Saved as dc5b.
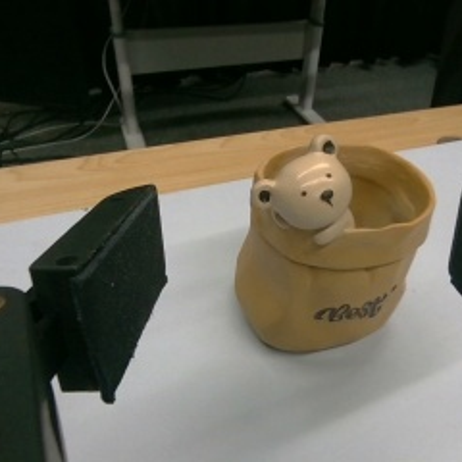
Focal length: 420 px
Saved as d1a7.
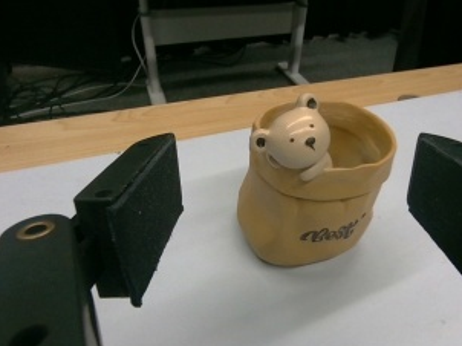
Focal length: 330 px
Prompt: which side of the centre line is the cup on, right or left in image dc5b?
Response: right

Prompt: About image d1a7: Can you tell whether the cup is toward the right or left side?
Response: right

